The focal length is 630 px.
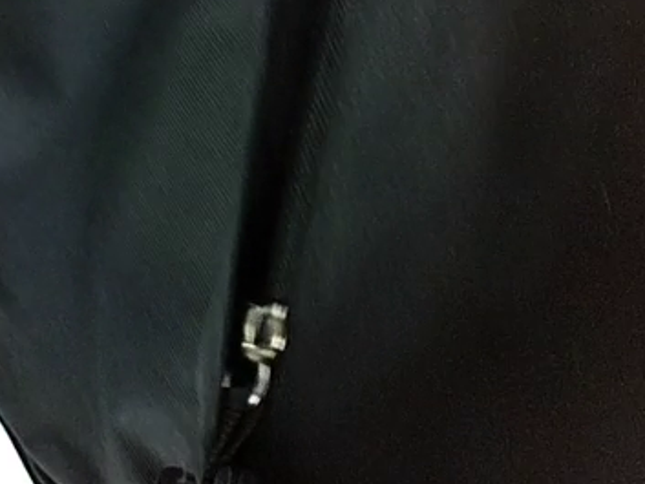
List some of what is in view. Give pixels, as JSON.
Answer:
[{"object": "silver zipper slider", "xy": [262, 335]}]

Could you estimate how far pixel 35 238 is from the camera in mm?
184

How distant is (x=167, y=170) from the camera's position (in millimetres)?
159

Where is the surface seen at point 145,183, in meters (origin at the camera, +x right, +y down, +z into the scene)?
(-0.048, -0.015, 0.164)

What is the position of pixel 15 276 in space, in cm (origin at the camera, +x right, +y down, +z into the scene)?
(-9.9, 1.3, 18.8)

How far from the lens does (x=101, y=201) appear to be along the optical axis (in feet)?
0.57

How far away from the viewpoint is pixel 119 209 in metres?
0.17

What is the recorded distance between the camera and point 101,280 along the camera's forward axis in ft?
0.57

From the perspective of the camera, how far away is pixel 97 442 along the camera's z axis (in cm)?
17.5

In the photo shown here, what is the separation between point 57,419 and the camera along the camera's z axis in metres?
0.18

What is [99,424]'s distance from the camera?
174 millimetres
